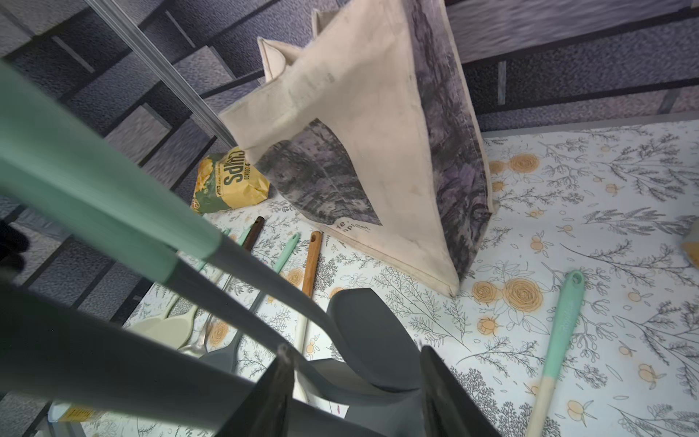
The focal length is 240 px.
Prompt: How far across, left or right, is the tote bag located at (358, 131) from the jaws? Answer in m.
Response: 0.003 m right

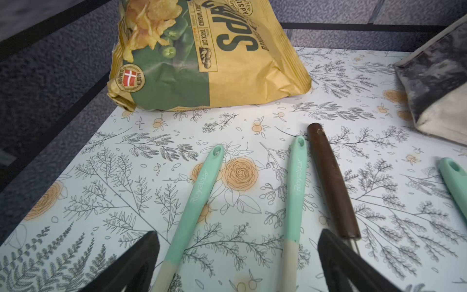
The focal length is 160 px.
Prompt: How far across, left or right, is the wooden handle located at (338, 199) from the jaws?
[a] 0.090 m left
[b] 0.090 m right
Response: b

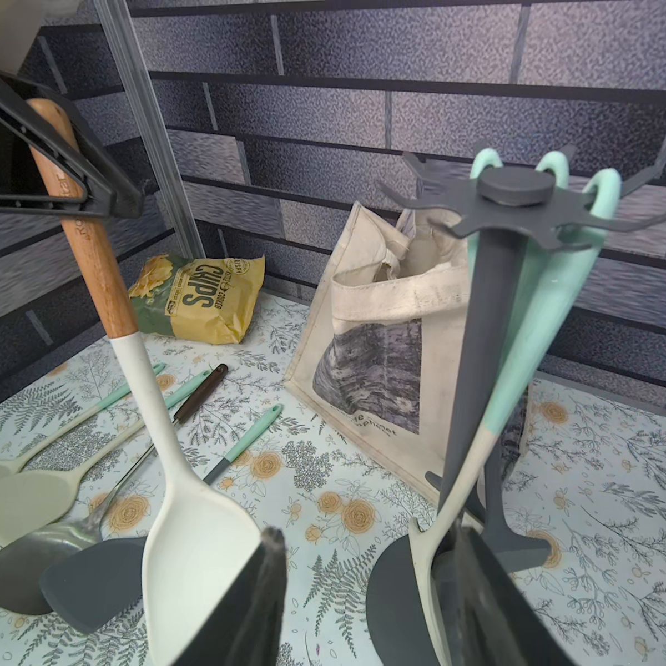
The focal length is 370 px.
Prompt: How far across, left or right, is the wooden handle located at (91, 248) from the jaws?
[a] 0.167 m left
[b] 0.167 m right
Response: a

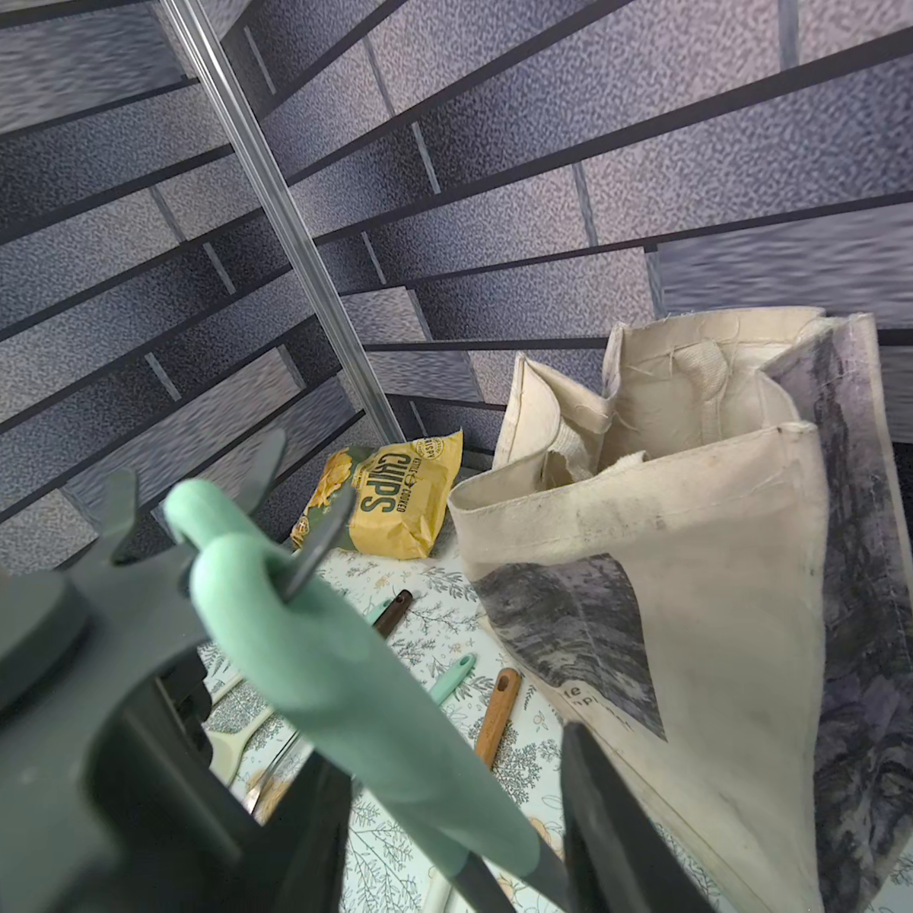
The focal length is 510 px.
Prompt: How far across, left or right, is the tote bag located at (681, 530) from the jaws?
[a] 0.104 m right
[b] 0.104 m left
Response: a

